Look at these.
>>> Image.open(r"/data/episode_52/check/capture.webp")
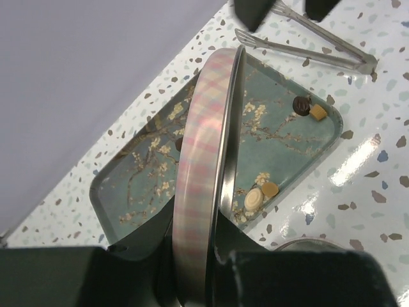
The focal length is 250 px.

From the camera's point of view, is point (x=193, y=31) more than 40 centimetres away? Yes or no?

yes

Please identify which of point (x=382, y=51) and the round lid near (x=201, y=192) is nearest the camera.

the round lid near (x=201, y=192)

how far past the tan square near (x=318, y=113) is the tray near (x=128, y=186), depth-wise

12 centimetres

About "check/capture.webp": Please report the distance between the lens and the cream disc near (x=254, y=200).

38 centimetres

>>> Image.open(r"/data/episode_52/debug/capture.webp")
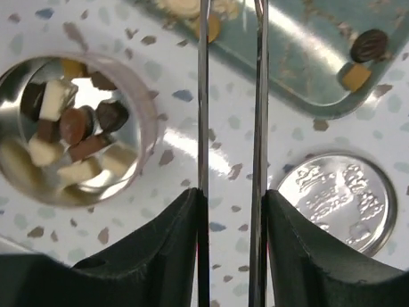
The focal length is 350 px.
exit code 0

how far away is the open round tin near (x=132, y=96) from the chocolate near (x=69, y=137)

8 centimetres

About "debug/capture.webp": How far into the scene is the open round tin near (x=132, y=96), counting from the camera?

29 centimetres

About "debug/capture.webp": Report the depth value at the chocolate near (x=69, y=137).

34 centimetres

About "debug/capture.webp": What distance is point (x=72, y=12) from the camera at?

34 centimetres

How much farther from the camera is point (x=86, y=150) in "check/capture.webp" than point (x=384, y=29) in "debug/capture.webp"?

30 centimetres

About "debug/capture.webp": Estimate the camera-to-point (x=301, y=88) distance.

34 centimetres

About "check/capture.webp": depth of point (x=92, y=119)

61 centimetres

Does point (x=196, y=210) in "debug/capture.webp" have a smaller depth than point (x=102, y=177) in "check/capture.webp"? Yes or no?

yes

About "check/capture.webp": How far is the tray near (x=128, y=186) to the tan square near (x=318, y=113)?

38 centimetres

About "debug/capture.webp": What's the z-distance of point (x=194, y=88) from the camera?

35 centimetres

